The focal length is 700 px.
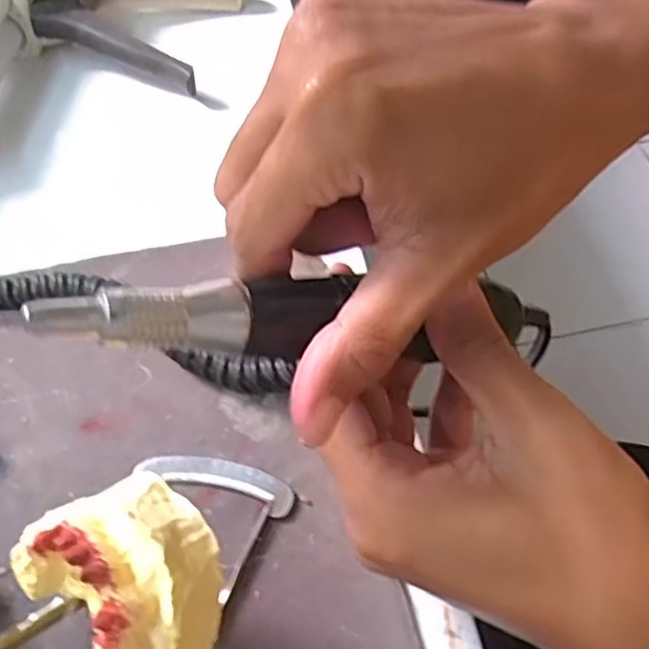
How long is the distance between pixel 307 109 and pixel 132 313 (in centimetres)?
6.2

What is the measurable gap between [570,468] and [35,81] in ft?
1.198

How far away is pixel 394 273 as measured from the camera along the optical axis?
17.9 centimetres

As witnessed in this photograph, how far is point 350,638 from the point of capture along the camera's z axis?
0.235m

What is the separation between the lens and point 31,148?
37.4 cm

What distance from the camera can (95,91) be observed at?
39.5cm

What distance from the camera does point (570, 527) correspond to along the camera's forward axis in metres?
0.185

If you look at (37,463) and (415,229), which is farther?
(37,463)

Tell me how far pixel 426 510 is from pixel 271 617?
82 millimetres

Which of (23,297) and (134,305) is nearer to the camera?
(134,305)

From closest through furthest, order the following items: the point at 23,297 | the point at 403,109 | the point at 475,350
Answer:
the point at 403,109 → the point at 475,350 → the point at 23,297

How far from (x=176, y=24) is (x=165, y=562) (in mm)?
345

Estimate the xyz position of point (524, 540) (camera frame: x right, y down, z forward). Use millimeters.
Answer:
(52, 57, 187)

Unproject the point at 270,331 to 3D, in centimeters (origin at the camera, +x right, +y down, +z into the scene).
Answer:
(-1.4, 0.2, 18.3)

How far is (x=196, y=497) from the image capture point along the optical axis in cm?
26.3

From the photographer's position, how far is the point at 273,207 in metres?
0.174

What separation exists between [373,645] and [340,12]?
19.3 cm

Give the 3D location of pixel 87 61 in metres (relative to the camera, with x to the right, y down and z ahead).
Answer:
(-0.140, -0.156, 0.406)

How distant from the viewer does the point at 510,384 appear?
0.197 meters

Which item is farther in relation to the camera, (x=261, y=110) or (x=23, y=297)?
(x=23, y=297)

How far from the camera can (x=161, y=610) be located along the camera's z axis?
177mm

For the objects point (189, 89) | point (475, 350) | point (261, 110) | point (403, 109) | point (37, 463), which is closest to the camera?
point (403, 109)

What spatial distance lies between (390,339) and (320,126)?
0.055 m
